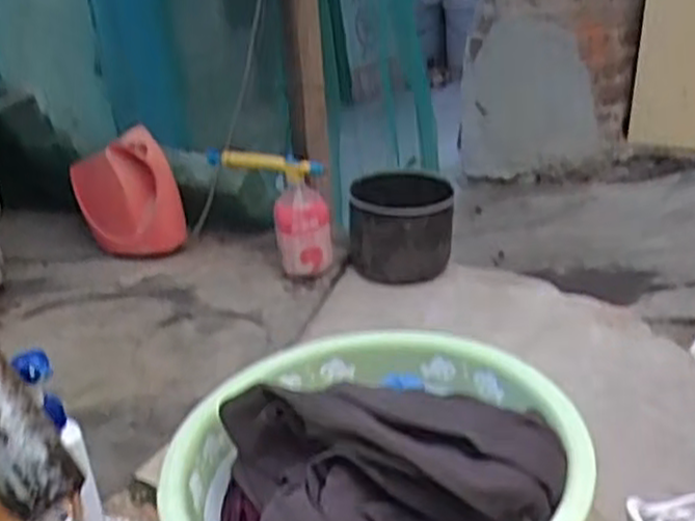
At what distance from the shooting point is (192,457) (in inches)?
27.58

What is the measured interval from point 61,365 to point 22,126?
0.479m

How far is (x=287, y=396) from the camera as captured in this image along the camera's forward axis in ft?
2.259

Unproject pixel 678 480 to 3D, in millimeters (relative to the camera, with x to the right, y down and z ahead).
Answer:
(409, 272, 1031)

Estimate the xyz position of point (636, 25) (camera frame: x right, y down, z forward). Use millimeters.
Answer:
(793, -647, 2288)

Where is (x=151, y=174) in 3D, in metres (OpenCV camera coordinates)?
(-0.338, -0.147, 1.408)

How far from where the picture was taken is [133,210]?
1.442 metres

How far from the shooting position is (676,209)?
1.974 m

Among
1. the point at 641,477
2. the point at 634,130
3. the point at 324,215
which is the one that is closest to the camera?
the point at 641,477

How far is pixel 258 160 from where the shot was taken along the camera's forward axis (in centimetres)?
130.5

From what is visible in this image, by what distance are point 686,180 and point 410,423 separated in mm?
1623

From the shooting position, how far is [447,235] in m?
1.470

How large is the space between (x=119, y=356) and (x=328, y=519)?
2.378 feet

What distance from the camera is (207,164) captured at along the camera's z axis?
1.410m

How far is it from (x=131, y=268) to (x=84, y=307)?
12.5 centimetres

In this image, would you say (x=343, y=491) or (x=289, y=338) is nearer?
(x=343, y=491)

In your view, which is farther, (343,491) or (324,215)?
(324,215)

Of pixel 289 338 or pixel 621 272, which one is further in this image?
pixel 621 272

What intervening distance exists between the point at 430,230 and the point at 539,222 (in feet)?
2.288

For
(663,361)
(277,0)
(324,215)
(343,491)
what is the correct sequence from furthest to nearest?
(277,0) → (324,215) → (663,361) → (343,491)

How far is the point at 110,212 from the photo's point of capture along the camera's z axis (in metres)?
1.435

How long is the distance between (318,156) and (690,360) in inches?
31.90

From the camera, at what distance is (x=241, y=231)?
5.058 feet
